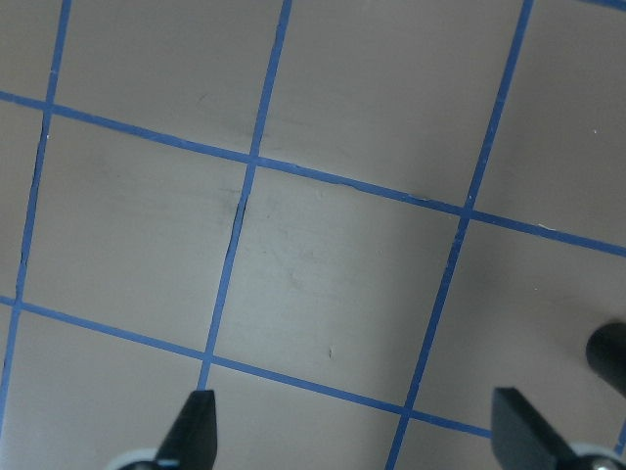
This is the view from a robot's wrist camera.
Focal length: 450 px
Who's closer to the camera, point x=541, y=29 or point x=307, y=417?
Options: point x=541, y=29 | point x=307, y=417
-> point x=541, y=29
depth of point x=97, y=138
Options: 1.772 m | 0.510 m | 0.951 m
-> 0.510 m
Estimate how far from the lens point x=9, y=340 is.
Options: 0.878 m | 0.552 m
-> 0.552 m
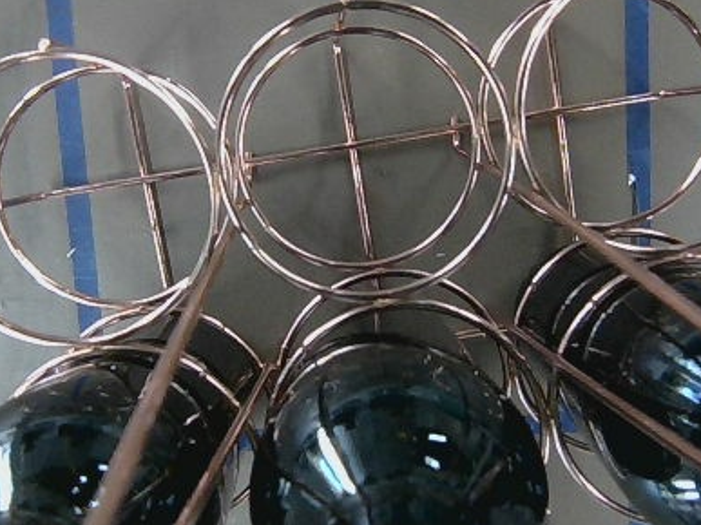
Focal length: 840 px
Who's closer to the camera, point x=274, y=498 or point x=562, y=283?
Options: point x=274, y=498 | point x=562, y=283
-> point x=274, y=498
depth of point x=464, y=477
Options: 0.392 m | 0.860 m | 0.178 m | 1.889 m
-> 0.178 m
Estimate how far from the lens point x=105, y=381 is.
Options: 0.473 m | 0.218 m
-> 0.218 m
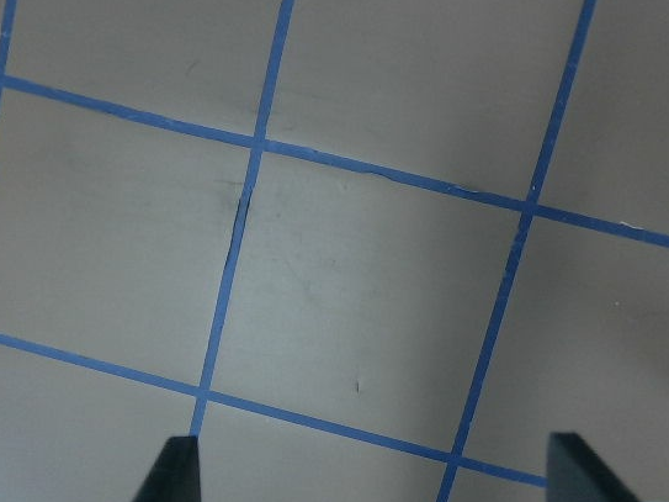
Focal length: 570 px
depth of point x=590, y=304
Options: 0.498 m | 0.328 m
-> 0.498 m
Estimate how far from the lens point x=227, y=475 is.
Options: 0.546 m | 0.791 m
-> 0.546 m
